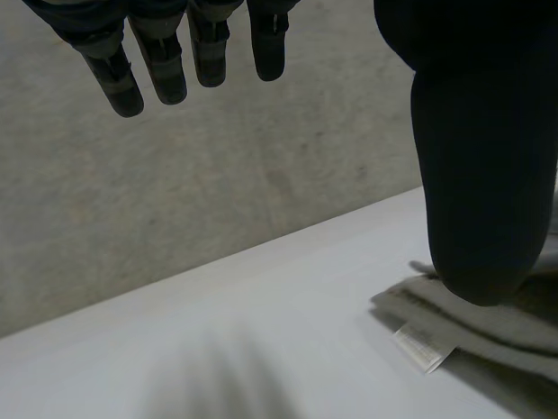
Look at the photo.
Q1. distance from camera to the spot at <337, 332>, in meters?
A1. It's 0.310 meters away.

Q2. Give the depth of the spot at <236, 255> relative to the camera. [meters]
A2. Around 0.634 meters.

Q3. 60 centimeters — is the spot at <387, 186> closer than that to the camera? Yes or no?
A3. No

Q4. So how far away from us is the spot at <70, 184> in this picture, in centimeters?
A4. 54.9 centimeters, roughly.

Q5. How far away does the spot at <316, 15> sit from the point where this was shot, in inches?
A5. Close to 26.4 inches.

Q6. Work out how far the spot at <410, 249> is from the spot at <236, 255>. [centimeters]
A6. Approximately 30.8 centimeters.

